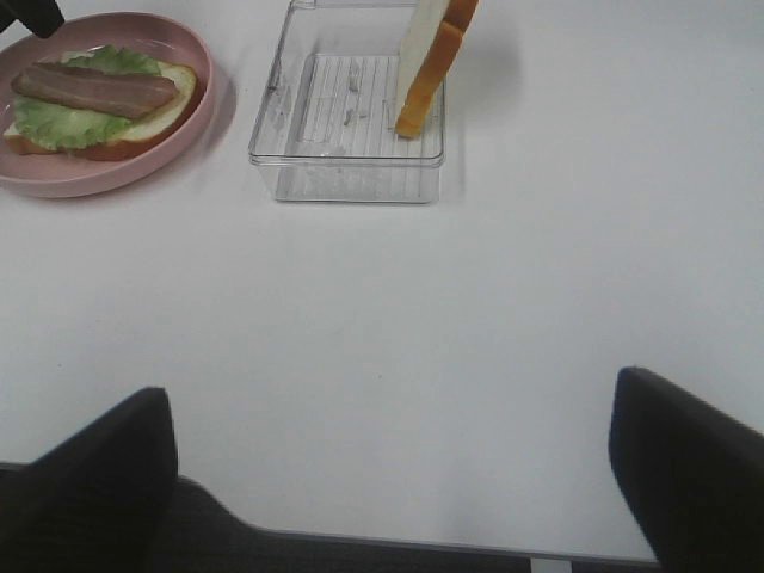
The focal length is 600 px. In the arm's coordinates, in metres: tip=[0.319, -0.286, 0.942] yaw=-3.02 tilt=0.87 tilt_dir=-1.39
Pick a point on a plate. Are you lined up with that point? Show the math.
Plate: at (41, 176)
Where the gripper would land if lowered straight down: (396, 526)
Offset right in the image ≈ -0.261 m
Offset up in the image ≈ 0.245 m
Image right, in the arm's axes = (cos(yaw), sin(yaw)) = (cos(-3.02), sin(-3.02)) = (-0.993, -0.121)
Image up, in the arm's axes = (-sin(yaw), cos(yaw)) = (0.121, -0.993)
Move = offset right · image right + offset up · image up = -0.261 · (-0.993, -0.121) + 0.245 · (0.121, -0.993) = (0.289, -0.212) m
Goal = tip + move = (0.319, -0.286) + (0.289, -0.212) = (0.608, -0.498) m
Distance to move = √(0.289² + (-0.212)²) = 0.358 m
Lined up (within 0.02 m)? 0.358 ≥ 0.02, so no
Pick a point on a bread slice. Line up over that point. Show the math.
Bread slice: at (431, 44)
Where the gripper would land if lowered straight down: (396, 526)
Offset right in the image ≈ 0.027 m
Offset up in the image ≈ 0.283 m
Image right, in the arm's axes = (cos(yaw), sin(yaw)) = (cos(-3.02), sin(-3.02)) = (-0.993, -0.121)
Image up, in the arm's axes = (-sin(yaw), cos(yaw)) = (0.121, -0.993)
Move = offset right · image right + offset up · image up = 0.027 · (-0.993, -0.121) + 0.283 · (0.121, -0.993) = (0.007, -0.284) m
Goal = tip + move = (0.319, -0.286) + (0.007, -0.284) = (0.326, -0.570) m
Distance to move = √(0.007² + (-0.284)²) = 0.284 m
Lined up to begin with (within 0.02 m)? 0.284 ≥ 0.02, so no
